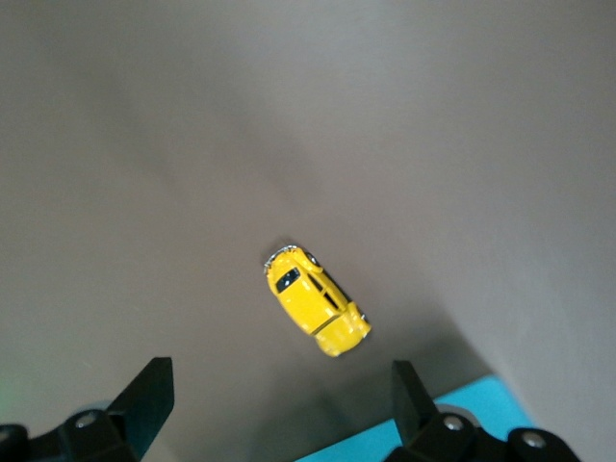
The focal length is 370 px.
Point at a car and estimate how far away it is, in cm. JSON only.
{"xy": [317, 301], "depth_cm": 31.3}
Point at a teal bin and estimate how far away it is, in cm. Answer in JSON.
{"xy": [496, 406], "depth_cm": 32.7}
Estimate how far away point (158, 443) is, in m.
0.41
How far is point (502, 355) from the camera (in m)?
0.33
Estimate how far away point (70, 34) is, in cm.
33.9
